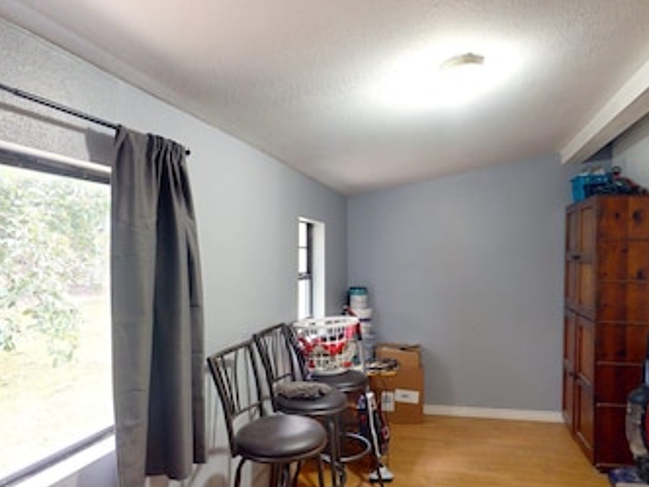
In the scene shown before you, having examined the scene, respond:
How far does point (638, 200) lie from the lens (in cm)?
280

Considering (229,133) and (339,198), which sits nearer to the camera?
(229,133)

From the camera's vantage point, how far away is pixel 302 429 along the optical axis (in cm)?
198

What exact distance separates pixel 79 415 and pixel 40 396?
0.69ft

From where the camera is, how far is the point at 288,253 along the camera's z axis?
3143mm

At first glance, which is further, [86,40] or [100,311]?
[100,311]

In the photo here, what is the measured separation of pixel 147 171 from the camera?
1.62 meters

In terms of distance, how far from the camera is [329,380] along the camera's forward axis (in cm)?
289

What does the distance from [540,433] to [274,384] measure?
2396 mm

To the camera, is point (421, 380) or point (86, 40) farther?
point (421, 380)

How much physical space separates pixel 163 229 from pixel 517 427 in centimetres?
343

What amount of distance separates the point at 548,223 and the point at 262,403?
2.91 metres

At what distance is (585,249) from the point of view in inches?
123

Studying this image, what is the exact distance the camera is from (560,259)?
3884 millimetres

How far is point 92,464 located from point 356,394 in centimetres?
213

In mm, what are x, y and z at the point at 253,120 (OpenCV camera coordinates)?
(-316, -573, 2188)

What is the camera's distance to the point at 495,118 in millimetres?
2652

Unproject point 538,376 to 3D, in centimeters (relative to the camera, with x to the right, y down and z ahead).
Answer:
(194, 120, 390)

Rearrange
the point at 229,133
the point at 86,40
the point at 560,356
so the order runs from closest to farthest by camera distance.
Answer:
the point at 86,40
the point at 229,133
the point at 560,356

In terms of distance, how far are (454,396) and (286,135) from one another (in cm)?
295

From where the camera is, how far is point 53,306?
1.59 m

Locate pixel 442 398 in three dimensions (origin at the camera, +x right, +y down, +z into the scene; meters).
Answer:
(1.13, 1.45, 4.14)

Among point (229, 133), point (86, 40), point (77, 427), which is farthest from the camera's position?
point (229, 133)
